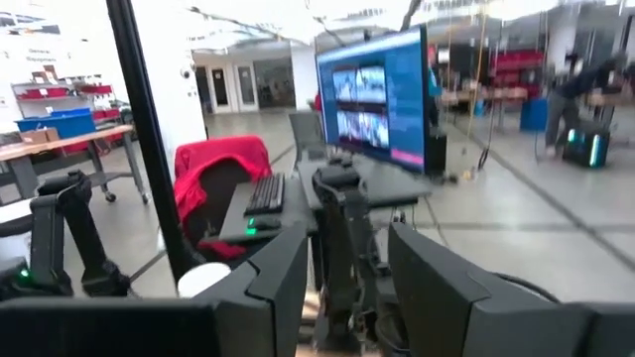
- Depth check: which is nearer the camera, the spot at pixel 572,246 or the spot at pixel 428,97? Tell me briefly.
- The nearer one is the spot at pixel 428,97.
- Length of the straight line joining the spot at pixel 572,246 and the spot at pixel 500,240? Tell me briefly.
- I'd say 0.50 m.
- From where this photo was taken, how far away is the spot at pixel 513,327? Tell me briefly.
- That's 0.05 m.
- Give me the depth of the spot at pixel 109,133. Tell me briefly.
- Close to 3.36 m.
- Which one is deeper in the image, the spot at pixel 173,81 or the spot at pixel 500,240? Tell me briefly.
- The spot at pixel 173,81 is the more distant one.
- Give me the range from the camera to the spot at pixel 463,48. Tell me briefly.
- It's about 5.29 m away.
